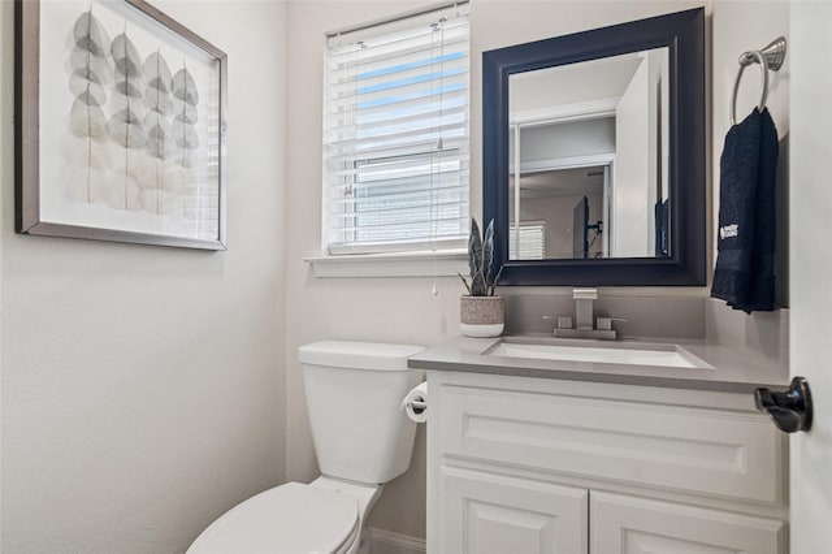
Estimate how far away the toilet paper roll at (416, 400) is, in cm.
116.1
